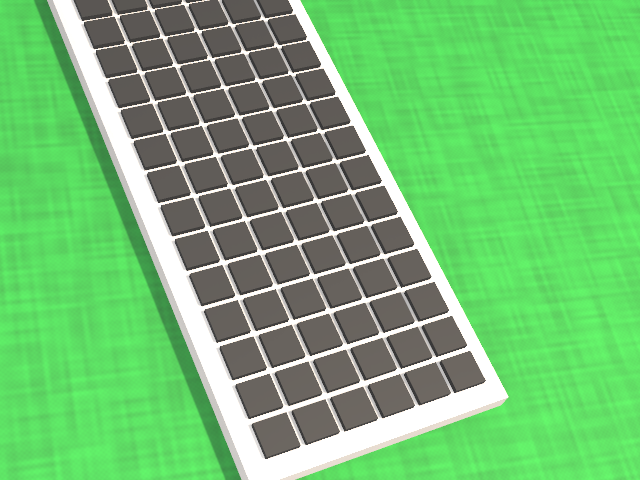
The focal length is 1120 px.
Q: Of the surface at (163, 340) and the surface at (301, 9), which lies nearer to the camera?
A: the surface at (163, 340)
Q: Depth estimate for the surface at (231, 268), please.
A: 515mm
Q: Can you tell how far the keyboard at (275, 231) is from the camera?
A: 531mm
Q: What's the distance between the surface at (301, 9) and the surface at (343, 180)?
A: 113mm
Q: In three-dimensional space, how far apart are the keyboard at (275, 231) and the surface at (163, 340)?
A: 74mm
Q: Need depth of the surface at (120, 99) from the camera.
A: 550mm
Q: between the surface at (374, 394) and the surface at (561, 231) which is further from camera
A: the surface at (561, 231)
